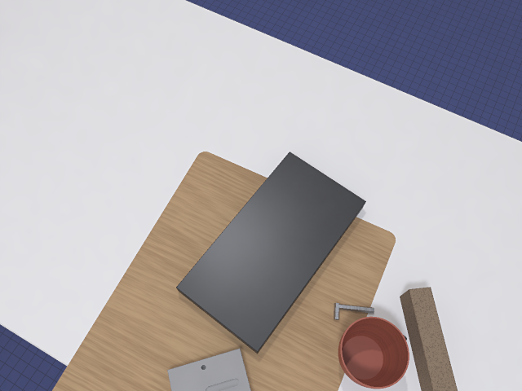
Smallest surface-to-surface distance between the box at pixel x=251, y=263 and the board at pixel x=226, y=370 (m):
0.009 meters
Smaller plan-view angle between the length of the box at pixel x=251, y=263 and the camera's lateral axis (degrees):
53°
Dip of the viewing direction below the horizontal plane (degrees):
66°
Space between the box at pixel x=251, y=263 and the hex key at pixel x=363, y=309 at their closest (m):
0.043 meters
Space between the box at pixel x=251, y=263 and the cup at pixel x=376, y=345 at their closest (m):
0.074 meters
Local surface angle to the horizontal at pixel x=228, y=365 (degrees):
0°
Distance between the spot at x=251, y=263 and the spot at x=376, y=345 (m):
0.192 meters
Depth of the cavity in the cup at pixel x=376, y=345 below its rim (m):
0.069 meters
